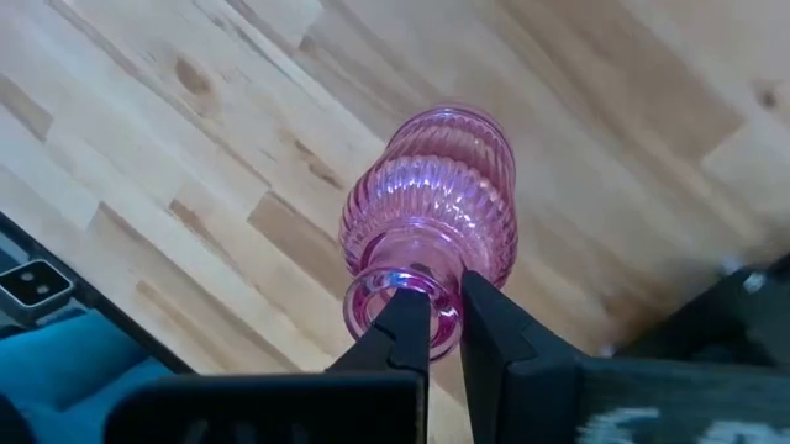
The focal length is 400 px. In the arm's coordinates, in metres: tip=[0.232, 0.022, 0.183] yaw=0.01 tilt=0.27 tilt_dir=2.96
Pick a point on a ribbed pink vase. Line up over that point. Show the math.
Ribbed pink vase: pixel (428, 211)
Spot straight below the gripper: (441, 290)
Error right in the image ≈ -0.008 m
Error up in the image ≈ 0.017 m
Image right, in the arm's axes = (cos(yaw), sin(yaw)) = (cos(0.01), sin(0.01)) = (1.000, 0.010)
Image up, in the arm's axes = (-sin(yaw), cos(yaw)) = (-0.010, 1.000)
Move = error right * image right + error up * image up = -0.008 * (1.000, 0.010) + 0.017 * (-0.010, 1.000) = (-0.008, 0.017) m
New position = tip + move = (0.232, 0.022) + (-0.008, 0.017) = (0.224, 0.039) m
Length of the move = sqrt((-0.008)^2 + 0.017^2) = 0.019 m
Lined up before the move (within 0.02 m)? 0.019 < 0.02, so yes
